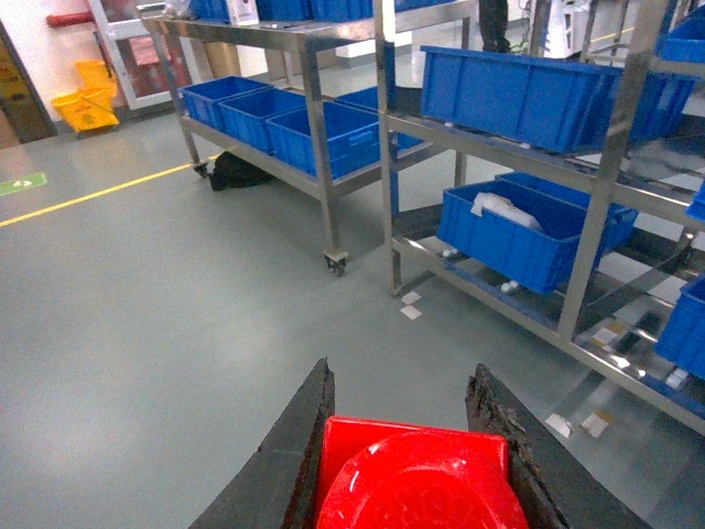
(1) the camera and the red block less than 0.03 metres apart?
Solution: no
